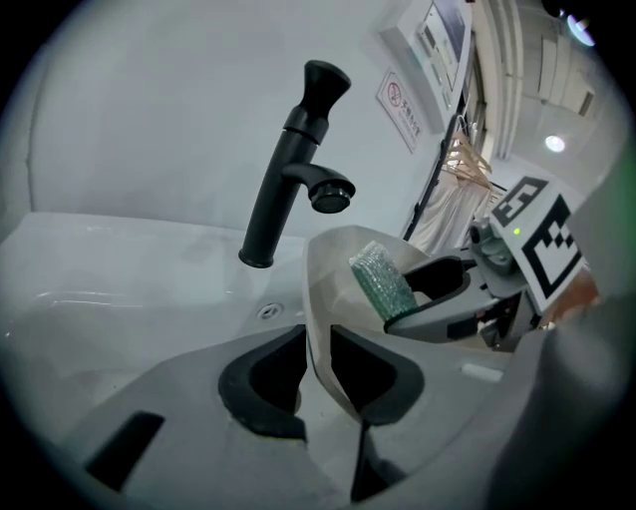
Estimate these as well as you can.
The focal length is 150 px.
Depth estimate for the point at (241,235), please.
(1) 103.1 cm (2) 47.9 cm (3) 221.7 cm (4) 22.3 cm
4
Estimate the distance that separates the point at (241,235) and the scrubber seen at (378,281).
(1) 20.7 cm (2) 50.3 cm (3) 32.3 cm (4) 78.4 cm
1
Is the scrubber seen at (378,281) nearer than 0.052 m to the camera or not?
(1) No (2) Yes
1
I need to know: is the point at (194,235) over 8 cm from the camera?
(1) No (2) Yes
2
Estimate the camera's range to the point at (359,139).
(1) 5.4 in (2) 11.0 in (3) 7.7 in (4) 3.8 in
2
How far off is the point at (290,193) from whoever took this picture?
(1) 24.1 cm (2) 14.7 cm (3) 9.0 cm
2
